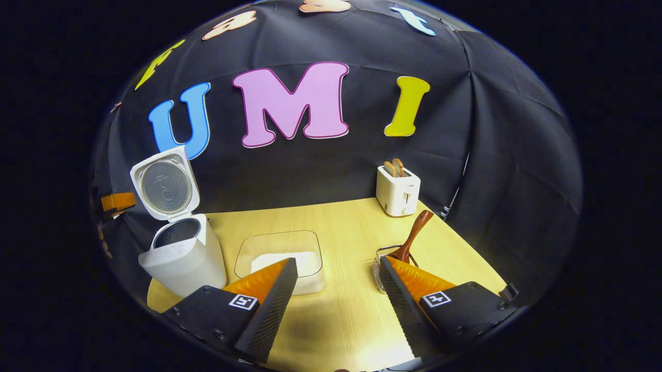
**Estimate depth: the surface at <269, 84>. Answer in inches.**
14.5in.

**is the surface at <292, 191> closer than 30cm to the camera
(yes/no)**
No.

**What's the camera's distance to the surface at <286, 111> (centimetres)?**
43.9cm.

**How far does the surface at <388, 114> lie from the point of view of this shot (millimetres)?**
522mm.

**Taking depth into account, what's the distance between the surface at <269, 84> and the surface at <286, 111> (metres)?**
0.115m.

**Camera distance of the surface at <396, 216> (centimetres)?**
61.4cm.

